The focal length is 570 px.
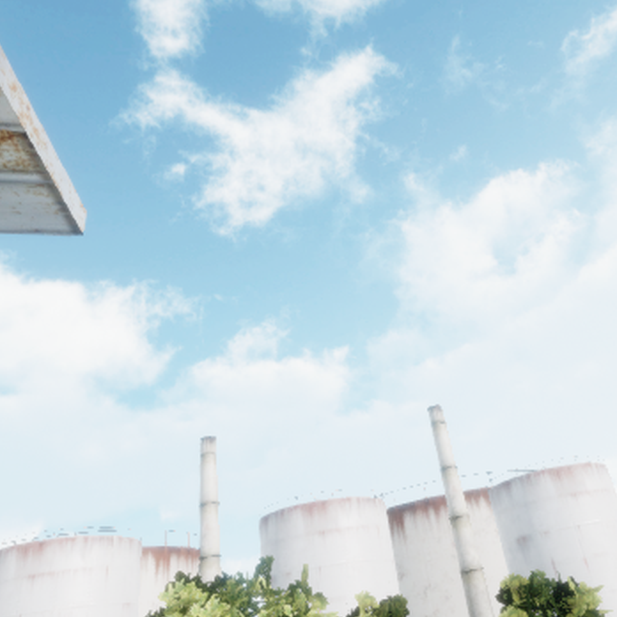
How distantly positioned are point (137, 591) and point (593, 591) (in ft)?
149

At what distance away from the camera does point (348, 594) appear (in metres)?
50.6

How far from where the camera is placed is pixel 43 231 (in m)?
3.47

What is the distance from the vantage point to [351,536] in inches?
2098

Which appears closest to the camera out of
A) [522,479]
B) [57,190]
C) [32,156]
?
[32,156]

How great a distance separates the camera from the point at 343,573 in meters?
51.4

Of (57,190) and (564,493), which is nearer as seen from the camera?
(57,190)

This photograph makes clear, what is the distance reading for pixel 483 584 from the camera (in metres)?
51.1

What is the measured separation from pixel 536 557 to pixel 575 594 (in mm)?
31293

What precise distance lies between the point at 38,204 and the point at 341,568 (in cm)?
5419

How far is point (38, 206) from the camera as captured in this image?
328 centimetres

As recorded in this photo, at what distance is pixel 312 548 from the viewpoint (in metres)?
52.7

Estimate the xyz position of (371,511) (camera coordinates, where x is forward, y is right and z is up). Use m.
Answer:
(55.72, 6.64, -19.87)

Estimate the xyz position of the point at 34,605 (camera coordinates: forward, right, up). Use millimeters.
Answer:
(51178, -22449, -24912)

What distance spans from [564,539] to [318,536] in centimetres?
2358

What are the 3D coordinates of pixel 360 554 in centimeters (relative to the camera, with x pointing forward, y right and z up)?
(5274, 529, -2265)

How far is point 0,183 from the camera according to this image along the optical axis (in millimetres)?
3123

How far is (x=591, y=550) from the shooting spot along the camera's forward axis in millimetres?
51535

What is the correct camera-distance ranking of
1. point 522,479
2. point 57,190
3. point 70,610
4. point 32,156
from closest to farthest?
point 32,156 < point 57,190 < point 70,610 < point 522,479

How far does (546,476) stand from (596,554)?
8.03 meters

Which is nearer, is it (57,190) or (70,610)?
(57,190)

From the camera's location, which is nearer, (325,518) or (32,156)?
(32,156)

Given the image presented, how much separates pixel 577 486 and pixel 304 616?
130ft
